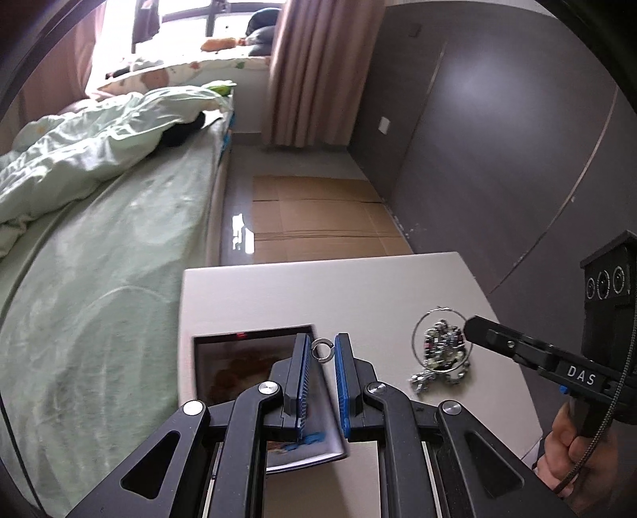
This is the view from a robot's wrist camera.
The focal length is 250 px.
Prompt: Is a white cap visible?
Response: No

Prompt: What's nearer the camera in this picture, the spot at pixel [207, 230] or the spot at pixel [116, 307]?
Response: The spot at pixel [116, 307]

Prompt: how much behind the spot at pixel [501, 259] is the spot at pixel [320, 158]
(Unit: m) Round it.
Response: About 0.87 m

